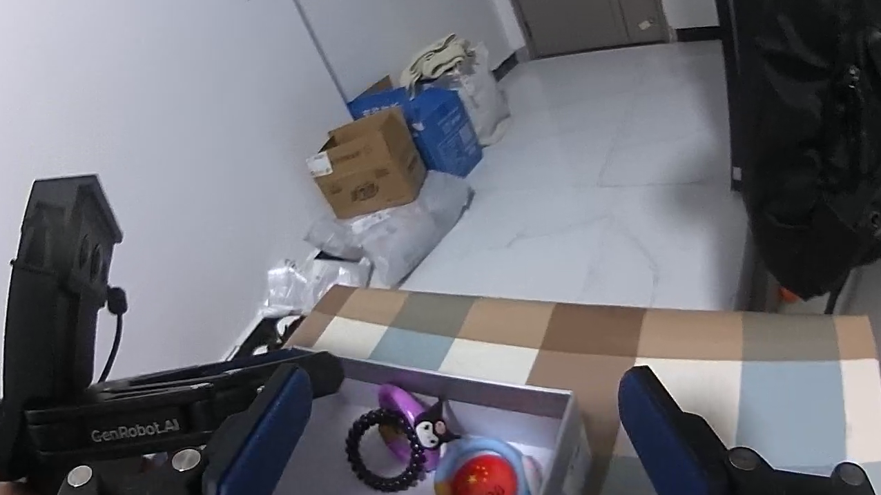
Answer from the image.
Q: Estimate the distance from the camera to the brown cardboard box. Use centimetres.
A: 107.7 centimeters
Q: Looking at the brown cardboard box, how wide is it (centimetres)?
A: 29.0 centimeters
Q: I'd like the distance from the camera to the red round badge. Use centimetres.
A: 18.9 centimeters
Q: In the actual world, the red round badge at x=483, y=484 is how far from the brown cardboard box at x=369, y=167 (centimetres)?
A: 98.6 centimeters
